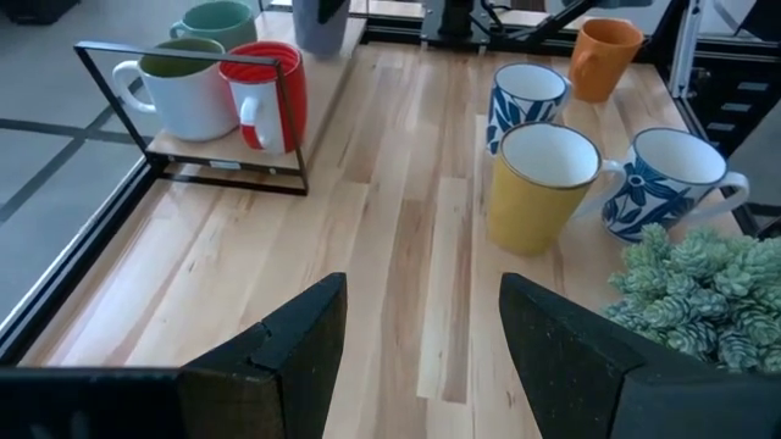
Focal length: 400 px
Left or right: which way must the jaws travel to line up with the red mug at (270,129)? Return JSON.
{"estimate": "left"}

Should you shift left or right to be lined up with the yellow mug at (549,165)? Return JSON.
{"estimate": "right"}

Right or left: which way to slide the gripper toward the blue-grey mug at (674,165)? Return JSON.
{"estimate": "right"}

What is the forward (approach-axis) distance from the jaw tips to the blue-grey mug at (674,165)? (in m) Return JSON.
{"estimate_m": 0.310}

